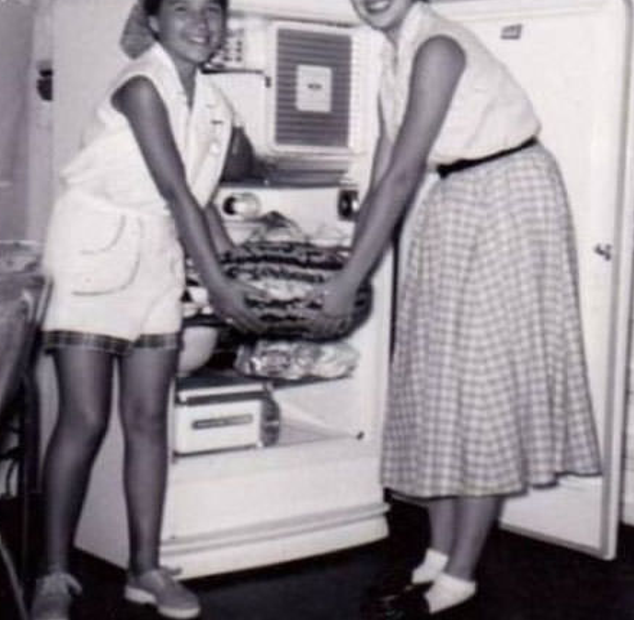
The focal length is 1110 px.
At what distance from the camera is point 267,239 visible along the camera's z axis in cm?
253

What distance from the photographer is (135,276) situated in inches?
88.4

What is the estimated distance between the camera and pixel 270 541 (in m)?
2.67

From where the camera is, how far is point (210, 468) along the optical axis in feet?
8.50

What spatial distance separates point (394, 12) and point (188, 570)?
131 centimetres

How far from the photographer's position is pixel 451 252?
88.9 inches

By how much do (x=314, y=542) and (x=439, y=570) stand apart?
396mm

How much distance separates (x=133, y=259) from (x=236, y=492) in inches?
26.3

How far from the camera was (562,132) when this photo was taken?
8.63 feet

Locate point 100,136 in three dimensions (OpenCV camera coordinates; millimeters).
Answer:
(-432, -347, 2244)

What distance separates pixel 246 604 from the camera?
245 centimetres

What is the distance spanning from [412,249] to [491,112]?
0.35m

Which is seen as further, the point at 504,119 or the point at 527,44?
the point at 527,44

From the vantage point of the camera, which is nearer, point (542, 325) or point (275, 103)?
point (542, 325)

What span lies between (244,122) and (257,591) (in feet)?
3.69

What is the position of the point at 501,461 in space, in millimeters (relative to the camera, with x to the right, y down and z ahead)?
(377, 309, 2257)

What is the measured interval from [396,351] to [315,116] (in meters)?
0.70

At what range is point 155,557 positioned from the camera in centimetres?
241

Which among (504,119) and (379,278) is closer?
(504,119)

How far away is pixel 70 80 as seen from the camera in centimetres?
267

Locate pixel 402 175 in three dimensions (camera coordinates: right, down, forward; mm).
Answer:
(167, -263, 2163)
